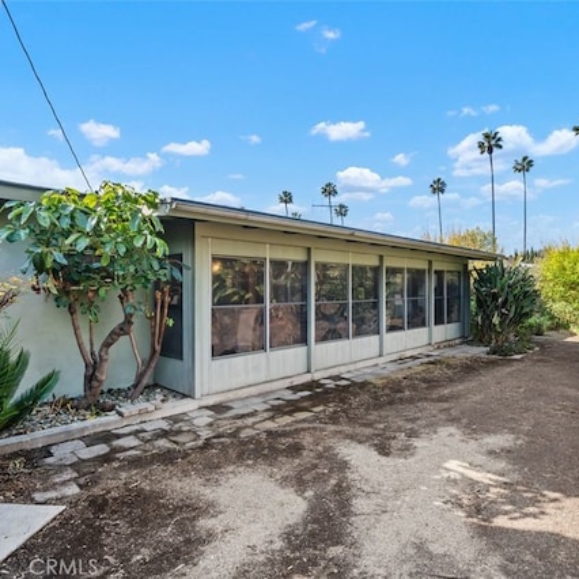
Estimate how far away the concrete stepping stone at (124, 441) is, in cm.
393.9
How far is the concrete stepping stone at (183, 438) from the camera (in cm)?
407.8
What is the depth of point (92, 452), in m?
3.707
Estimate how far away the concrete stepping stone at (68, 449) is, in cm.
379.6
